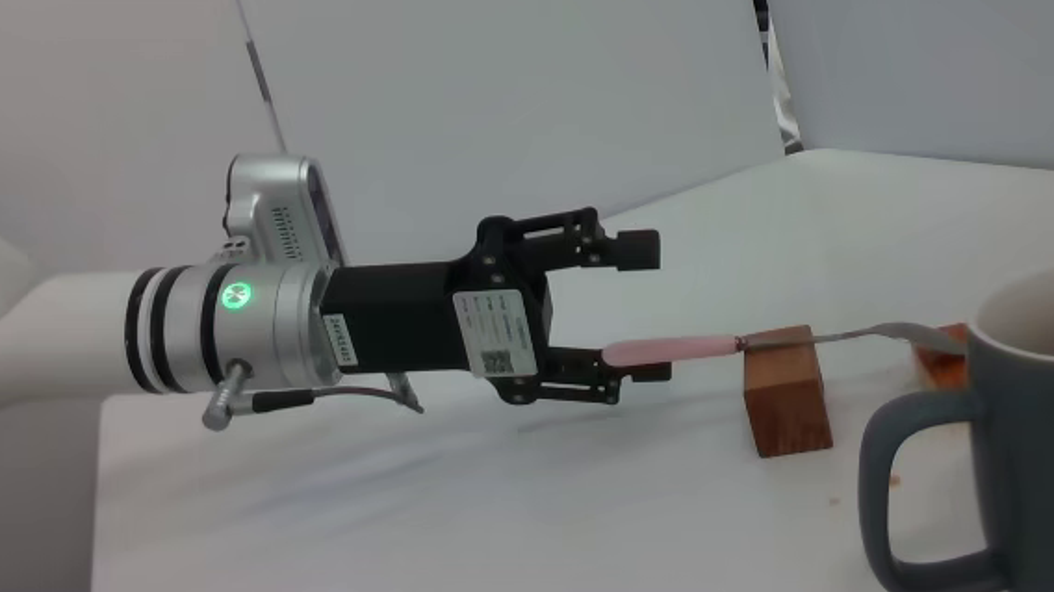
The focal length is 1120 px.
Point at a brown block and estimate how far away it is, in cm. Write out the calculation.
Position in the image: (782, 377)
Opposite edges: (776, 350), (794, 451)
Span in the image = sqrt((794 - 776)**2 + (451 - 350)**2) = 103 px
Physical span ~ 4.1 cm
Depth = focal length * physical span / span in the image = 1120 * 4.1 / 103 = 44.6 cm
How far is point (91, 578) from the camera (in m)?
0.502
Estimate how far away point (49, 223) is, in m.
0.777
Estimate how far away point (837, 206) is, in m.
0.792
